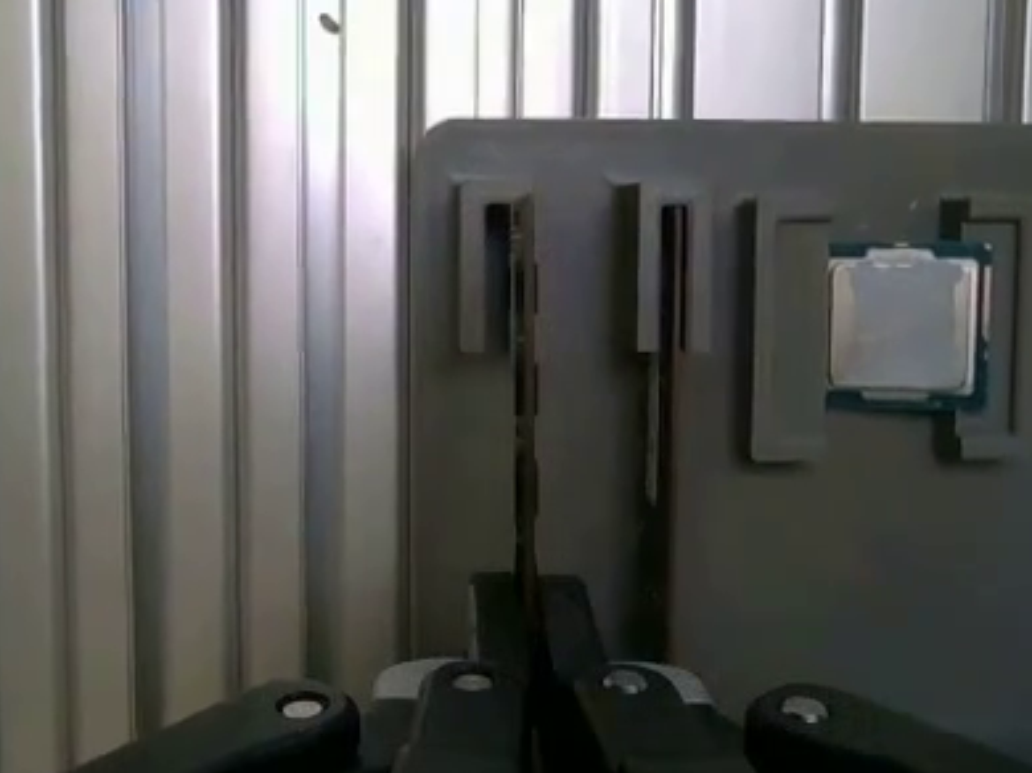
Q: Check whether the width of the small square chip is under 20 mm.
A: Nope.
